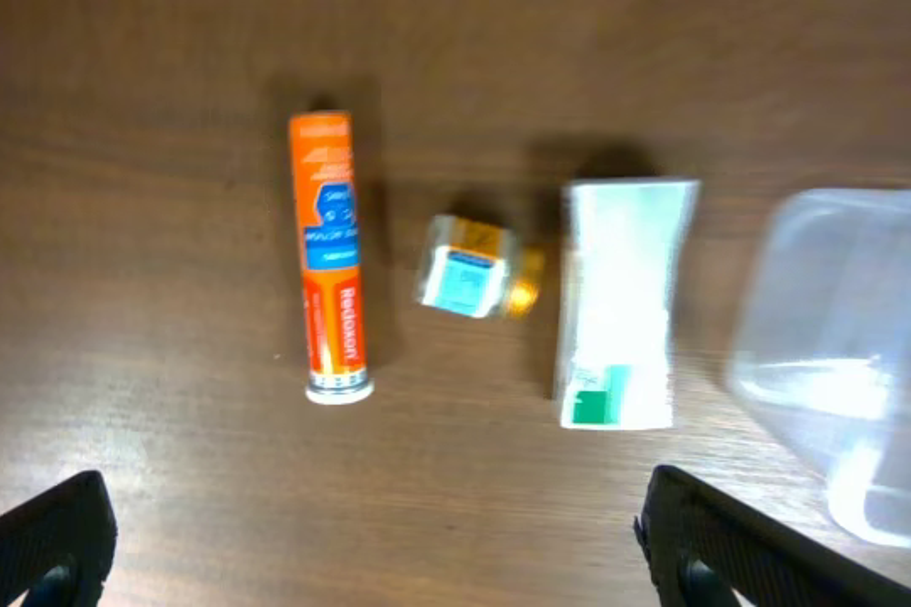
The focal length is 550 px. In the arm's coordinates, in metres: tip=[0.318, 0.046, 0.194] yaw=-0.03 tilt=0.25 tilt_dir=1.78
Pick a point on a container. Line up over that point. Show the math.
Container: pixel (825, 365)
Going straight down, the gripper lands at: (405, 288)
Offset right in the picture: about 0.221 m
Offset up in the picture: about -0.036 m
Picture right, in the arm's axes = (cos(yaw), sin(yaw)) = (cos(-0.03), sin(-0.03)) = (1.000, -0.030)
Picture up, in the arm's axes = (-sin(yaw), cos(yaw)) = (0.030, 1.000)
Move = offset right * picture right + offset up * picture up = 0.221 * (1.000, -0.030) + (-0.036) * (0.030, 1.000) = (0.220, -0.043) m
New position = tip + move = (0.318, 0.046) + (0.220, -0.043) = (0.538, 0.003) m
Length of the move = sqrt(0.220^2 + (-0.043)^2) = 0.224 m
Lined up to begin with (within 0.02 m)? 0.224 >= 0.02, so no
